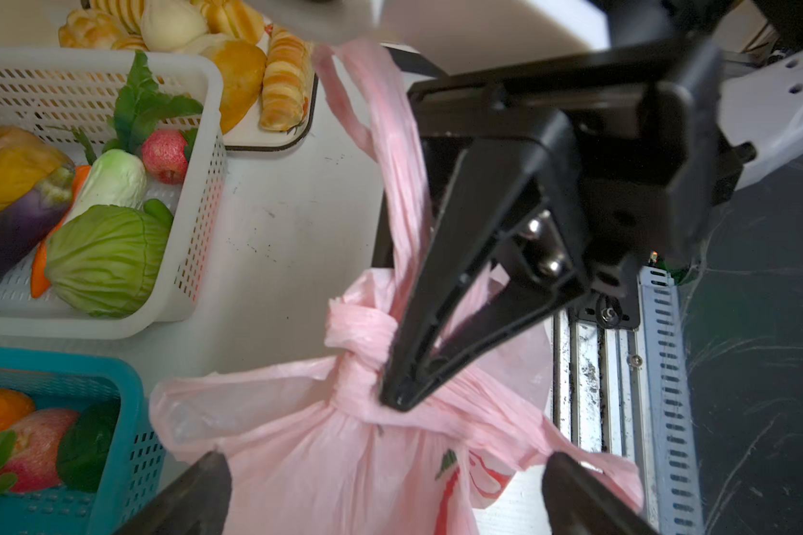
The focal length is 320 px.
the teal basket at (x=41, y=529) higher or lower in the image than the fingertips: lower
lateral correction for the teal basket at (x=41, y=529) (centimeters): left by 30.6
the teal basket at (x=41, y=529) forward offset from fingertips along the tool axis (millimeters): 107
